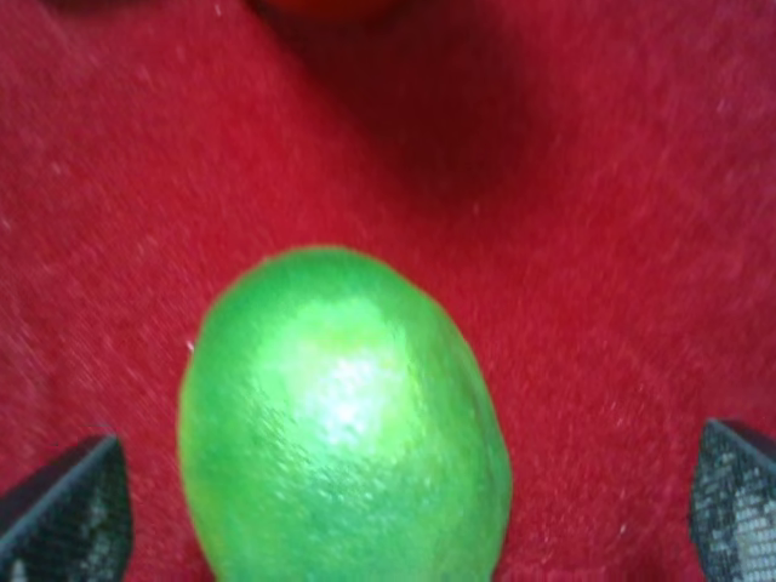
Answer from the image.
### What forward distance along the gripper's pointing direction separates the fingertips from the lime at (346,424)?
0.007 m

